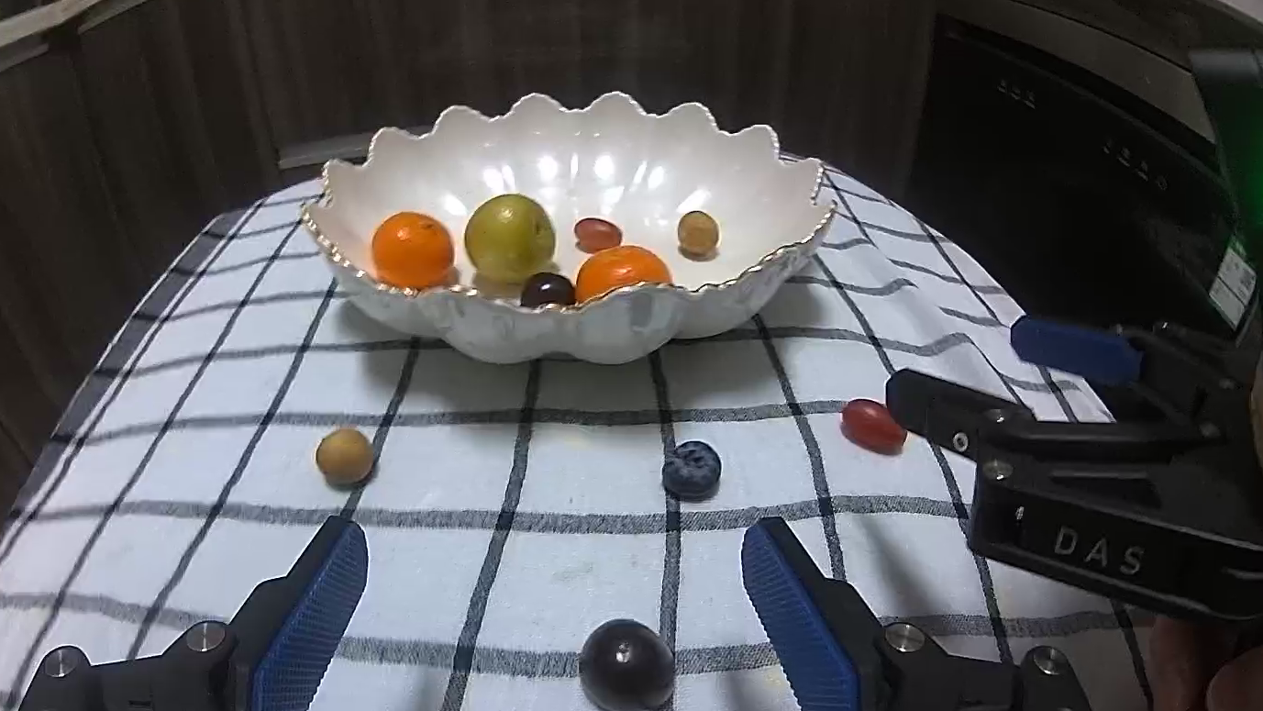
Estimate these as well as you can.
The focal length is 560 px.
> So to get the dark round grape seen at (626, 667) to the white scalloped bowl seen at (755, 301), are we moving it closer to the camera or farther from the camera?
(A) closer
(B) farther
(B)
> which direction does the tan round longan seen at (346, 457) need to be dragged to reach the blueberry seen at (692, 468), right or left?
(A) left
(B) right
(B)
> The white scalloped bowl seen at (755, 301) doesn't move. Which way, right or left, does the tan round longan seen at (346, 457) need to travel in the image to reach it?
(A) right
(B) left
(A)
